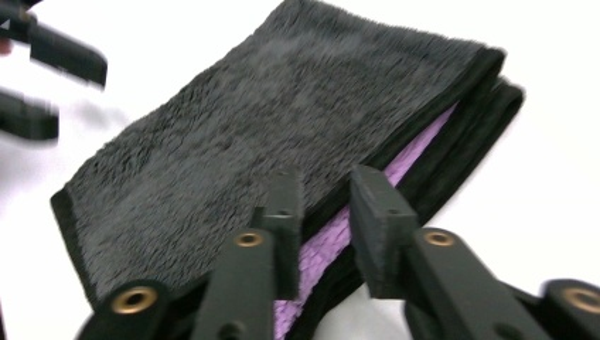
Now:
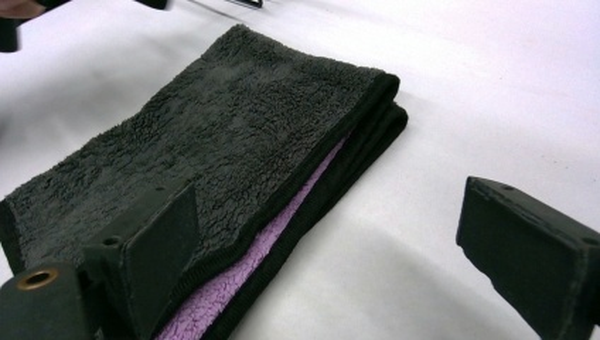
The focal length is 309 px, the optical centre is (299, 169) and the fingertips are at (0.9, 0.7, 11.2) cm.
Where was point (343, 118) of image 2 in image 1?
[436, 97]
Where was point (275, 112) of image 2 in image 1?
[347, 89]
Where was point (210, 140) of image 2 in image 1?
[270, 120]
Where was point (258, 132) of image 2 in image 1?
[328, 113]
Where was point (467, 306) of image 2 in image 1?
out of view
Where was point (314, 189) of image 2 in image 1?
[405, 180]
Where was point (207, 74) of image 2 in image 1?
[262, 47]
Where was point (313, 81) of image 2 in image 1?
[390, 54]
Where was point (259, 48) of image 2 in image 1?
[320, 17]
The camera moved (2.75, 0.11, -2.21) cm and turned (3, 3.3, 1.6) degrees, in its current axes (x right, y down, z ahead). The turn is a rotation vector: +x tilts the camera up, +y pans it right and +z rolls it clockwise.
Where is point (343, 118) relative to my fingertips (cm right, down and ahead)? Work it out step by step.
Match in image 1: (436, 97)
Lens distortion: small
Corrected for the turn = (436, 97) rotated by (-3, -3.3, -1.6) degrees = (412, 112)
Disparity in x = 412 − 343 = 69 px
Pixels from centre = 412 − 299 = 113 px
Depth = (focal length × move right − pixels from centre × move ahead) / disparity = (309 × 2.75 − 113 × (-2.21)) / 69 = (849.75 − (-249.73)) / 69 = 1099.48 / 69 = 15.9 cm
Right of the camera = (x − centre x) × depth / focal length = (343 − 299) × 15.9 / 309 = 2.3 cm
Down from the camera = (y − centre y) × depth / focal length = (118 − 169) × 15.9 / 309 = -2.6 cm
Offset = (right, down, depth) − fingertips = (2.3, -2.6, 15.9) − (0.9, 0.7, 11.2) = (1.4, -3.3, 4.7) cm
Between the fingers? no
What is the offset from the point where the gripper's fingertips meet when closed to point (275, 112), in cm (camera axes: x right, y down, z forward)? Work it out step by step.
Match in image 1: (347, 89)
Lens distortion: small
Corrected for the turn = (347, 89) rotated by (-3, -3.3, -1.6) degrees = (326, 106)
Disparity in x = 326 − 275 = 51 px
Pixels from centre = 326 − 299 = 27 px
Depth = (focal length × move right − pixels from centre × move ahead) / disparity = (309 × 2.75 − 27 × (-2.21)) / 51 = (849.75 − (-59.67)) / 51 = 909.42 / 51 = 17.8 cm
Right of the camera = (x − centre x) × depth / focal length = (275 − 299) × 17.8 / 309 = -1.4 cm
Down from the camera = (y − centre y) × depth / focal length = (112 − 169) × 17.8 / 309 = -3.3 cm
Offset = (right, down, depth) − fingertips = (-1.4, -3.3, 17.8) − (0.9, 0.7, 11.2) = (-2.3, -4.0, 6.6) cm
Between the fingers? no
